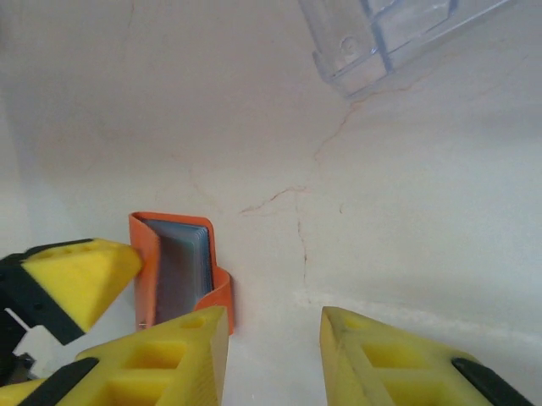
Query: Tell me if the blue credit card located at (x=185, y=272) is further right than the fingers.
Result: nope
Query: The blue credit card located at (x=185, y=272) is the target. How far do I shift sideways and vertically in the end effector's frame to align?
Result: 5.5 cm to the left, then 6.0 cm down
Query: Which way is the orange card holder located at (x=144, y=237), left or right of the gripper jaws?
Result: left
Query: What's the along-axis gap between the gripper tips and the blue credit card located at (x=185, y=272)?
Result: ~9.7 cm
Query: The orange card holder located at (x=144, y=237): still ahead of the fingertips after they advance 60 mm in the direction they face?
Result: yep
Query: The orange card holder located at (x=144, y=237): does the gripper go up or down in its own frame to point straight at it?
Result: down
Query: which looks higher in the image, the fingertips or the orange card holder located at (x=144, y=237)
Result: the orange card holder located at (x=144, y=237)
